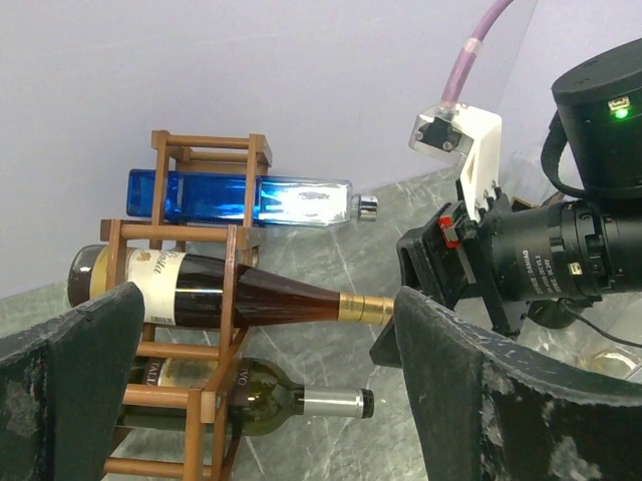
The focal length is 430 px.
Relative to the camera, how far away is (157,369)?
398mm

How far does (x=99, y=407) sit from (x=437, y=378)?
0.087 metres

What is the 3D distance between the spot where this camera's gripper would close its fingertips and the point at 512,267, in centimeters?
17.8

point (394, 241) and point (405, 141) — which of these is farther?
point (405, 141)

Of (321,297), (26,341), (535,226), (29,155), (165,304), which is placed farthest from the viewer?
(29,155)

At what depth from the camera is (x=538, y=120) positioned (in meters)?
0.799

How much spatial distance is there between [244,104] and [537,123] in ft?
1.747

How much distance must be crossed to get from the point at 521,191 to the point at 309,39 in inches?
20.75

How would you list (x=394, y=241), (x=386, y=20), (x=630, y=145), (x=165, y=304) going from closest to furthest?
(x=630, y=145) < (x=165, y=304) < (x=386, y=20) < (x=394, y=241)

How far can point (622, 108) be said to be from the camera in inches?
8.08

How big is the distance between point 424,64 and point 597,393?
0.727 meters

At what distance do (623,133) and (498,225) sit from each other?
8.4cm

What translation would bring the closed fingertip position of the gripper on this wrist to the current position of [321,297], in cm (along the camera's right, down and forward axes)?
(1.8, 3.8, 28.4)

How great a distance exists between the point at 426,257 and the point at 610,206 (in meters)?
0.097

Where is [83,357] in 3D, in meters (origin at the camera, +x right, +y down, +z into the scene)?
(-0.056, 0.027, 0.097)

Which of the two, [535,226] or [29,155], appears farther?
[29,155]

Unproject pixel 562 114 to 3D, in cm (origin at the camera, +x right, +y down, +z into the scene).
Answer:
(12.1, -6.3, 22.7)

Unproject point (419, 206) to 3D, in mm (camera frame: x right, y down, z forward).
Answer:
(175, -60, 795)

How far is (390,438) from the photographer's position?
1.600 feet

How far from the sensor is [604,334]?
0.601m

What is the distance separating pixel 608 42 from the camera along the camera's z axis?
667 mm

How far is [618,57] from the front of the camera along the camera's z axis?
222 millimetres

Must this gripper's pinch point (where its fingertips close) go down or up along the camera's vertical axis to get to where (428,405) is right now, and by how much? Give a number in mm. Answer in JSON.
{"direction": "down", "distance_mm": 25}

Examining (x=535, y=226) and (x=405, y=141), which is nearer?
(x=535, y=226)

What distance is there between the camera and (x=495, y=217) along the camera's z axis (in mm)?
281

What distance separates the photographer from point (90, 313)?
0.341 feet

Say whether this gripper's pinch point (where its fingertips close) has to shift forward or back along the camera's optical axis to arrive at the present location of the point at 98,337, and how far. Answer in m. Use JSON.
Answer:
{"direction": "back", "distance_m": 0.043}
